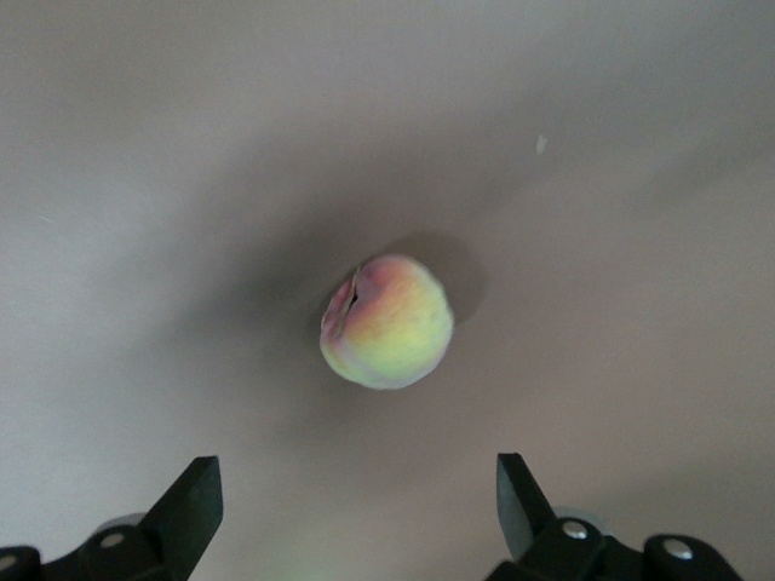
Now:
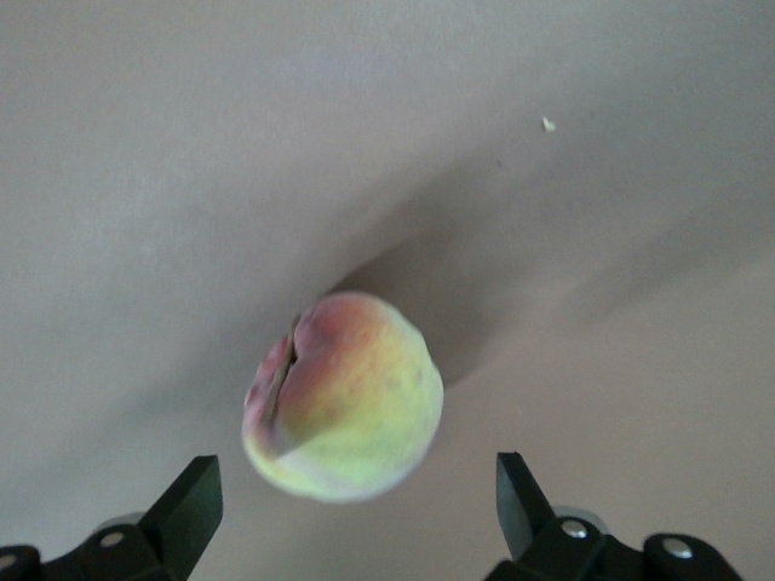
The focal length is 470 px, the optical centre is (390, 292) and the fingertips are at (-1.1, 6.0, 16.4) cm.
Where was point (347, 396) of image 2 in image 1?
[386, 324]
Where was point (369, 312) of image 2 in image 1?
[406, 272]
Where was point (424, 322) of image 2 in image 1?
[446, 276]
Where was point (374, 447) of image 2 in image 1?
[401, 357]
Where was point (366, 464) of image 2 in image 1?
[395, 366]
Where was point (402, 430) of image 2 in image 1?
[419, 348]
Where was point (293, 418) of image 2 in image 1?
[353, 334]
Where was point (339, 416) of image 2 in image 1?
[380, 336]
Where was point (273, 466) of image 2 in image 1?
[337, 362]
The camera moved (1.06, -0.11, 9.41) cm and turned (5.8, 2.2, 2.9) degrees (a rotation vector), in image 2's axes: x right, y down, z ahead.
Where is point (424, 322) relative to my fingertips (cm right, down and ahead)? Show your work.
Same point in image 1: (446, 276)
Lens distortion: small
Without the rotation = (446, 276) rotated by (-5.8, -2.2, -2.9) degrees = (428, 321)
Disparity in x = 428 - 424 = 4 px, too small to triangulate
Depth by eye ≈ 20.8 cm
Right of the camera = (x - centre x) * depth / focal length = (424 - 390) * 20.8 / 470 = 1.5 cm
Down from the camera = (y - centre y) * depth / focal length = (322 - 292) * 20.8 / 470 = 1.3 cm
Offset = (right, down, depth) - fingertips = (1.5, 1.3, 20.8) - (-1.1, 6.0, 16.4) = (2.6, -4.7, 4.4) cm
Between the fingers? no
